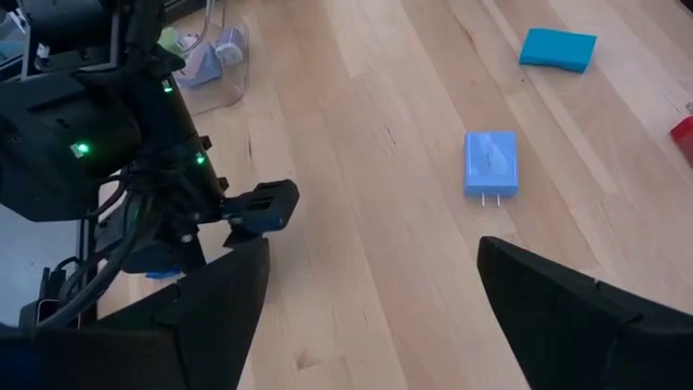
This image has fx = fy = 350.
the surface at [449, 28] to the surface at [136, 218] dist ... 0.382 metres.
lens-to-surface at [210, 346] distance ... 0.070 metres.
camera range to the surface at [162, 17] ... 0.235 metres.
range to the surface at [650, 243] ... 0.288 metres.
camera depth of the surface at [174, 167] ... 0.259 metres.
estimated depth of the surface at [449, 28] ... 0.413 metres.
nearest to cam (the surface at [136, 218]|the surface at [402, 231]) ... The surface at [136, 218].
